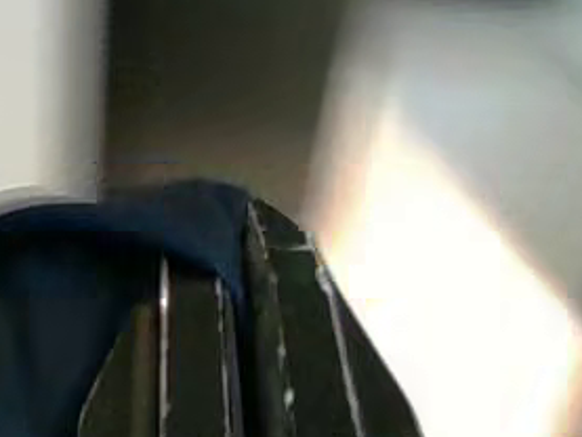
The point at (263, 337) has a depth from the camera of 0.083 meters.
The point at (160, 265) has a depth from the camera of 0.094 meters.
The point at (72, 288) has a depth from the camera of 0.099 meters.
